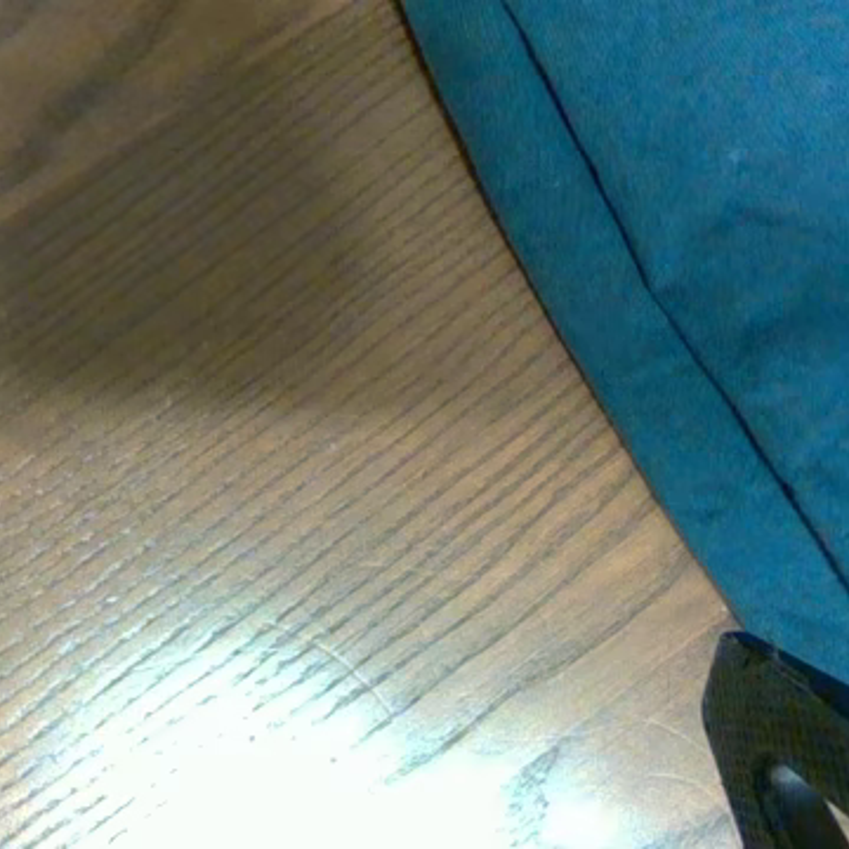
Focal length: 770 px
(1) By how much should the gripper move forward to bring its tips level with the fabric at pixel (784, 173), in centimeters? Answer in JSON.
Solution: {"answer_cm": 11.8}
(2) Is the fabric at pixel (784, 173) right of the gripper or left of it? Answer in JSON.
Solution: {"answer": "right"}
